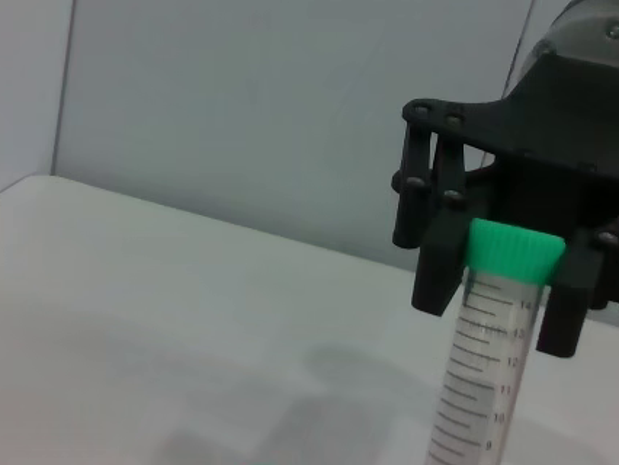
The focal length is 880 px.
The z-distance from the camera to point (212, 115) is 809 millimetres.
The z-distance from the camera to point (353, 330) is 679 millimetres.
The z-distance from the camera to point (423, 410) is 595 millimetres.
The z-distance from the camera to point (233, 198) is 834 millimetres.
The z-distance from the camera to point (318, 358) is 626 millimetres.
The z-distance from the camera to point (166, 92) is 809 millimetres.
